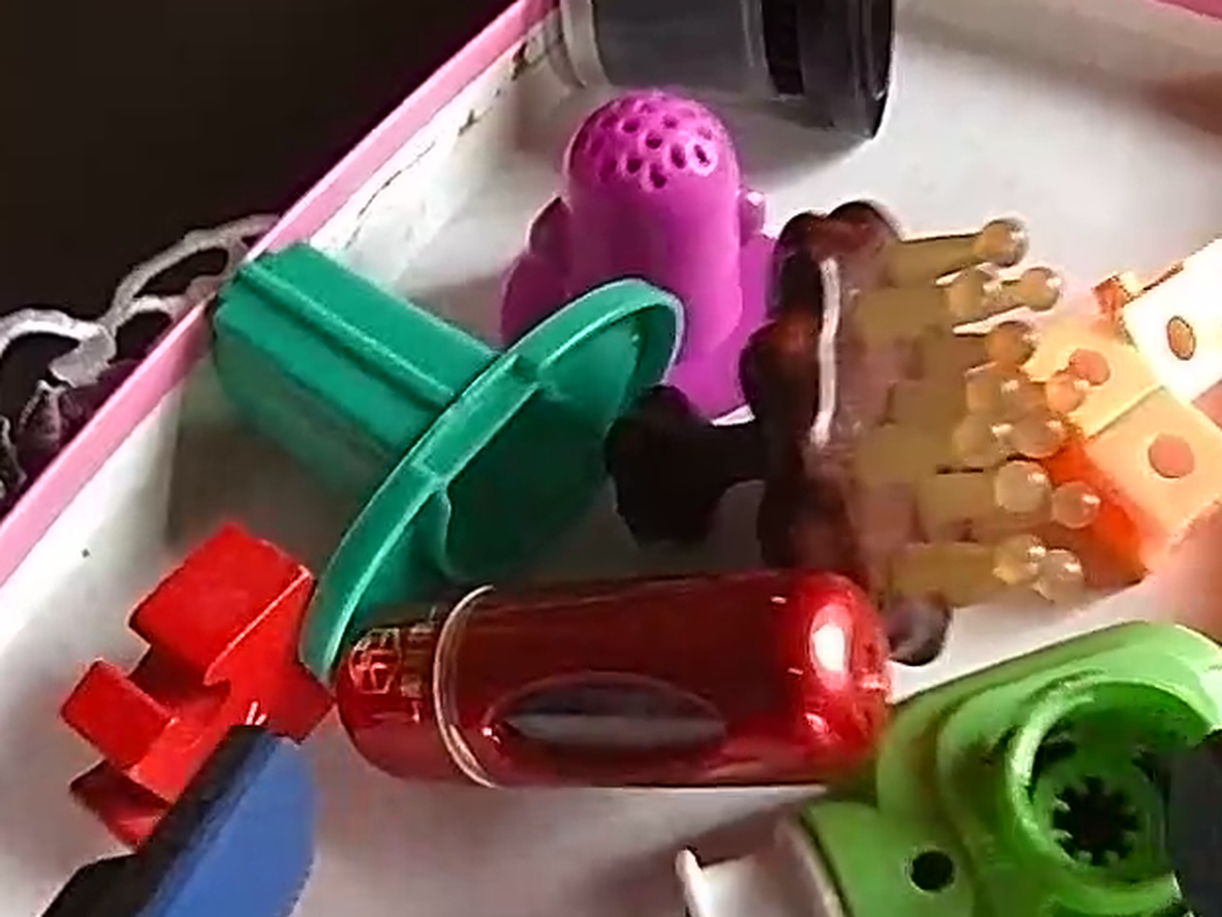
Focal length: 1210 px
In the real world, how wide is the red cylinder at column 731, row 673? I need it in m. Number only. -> 0.024
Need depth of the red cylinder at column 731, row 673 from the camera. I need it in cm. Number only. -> 12.7
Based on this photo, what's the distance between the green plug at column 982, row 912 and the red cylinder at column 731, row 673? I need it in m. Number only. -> 0.038
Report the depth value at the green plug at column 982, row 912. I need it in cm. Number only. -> 11.9
